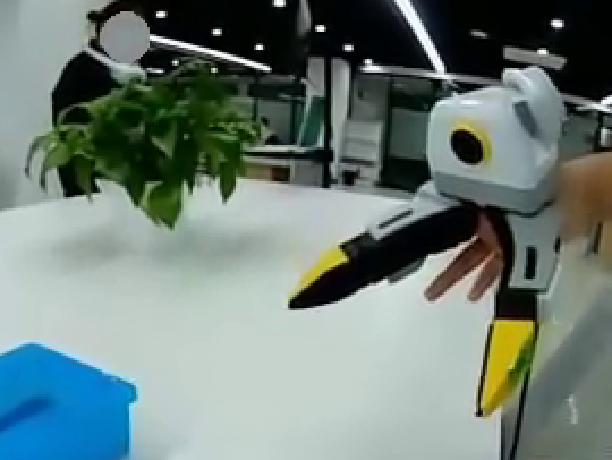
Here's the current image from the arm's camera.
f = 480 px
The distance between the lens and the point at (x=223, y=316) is 56.5 cm.
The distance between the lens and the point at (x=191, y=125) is 74.1 cm.
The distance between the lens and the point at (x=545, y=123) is 24.8 cm.
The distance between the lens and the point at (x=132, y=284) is 64.1 cm.
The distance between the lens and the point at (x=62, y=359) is 32.0 cm.
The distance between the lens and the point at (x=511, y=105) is 25.3 cm.
